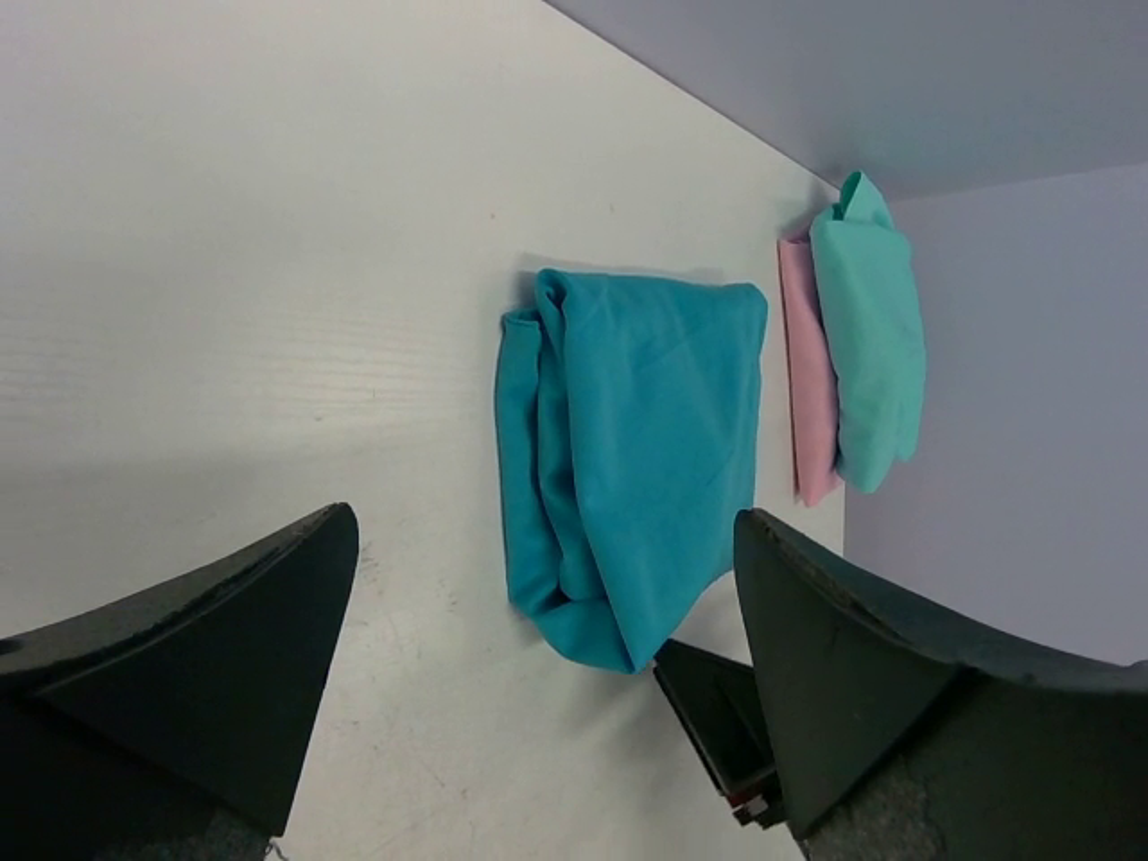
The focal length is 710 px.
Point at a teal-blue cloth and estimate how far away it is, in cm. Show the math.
Pixel: (628, 386)
Edge pixels: (607, 668), (636, 277)
Apparent size = √((636 - 607)² + (668 - 277)²) = 392 px
Physical size ≈ 20.1 cm
Distance from the camera = focal length · physical size / apparent size = 710 · 20.1 / 392 = 36.4 cm
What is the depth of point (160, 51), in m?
0.214
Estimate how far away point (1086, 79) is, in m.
0.461
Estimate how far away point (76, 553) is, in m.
0.202
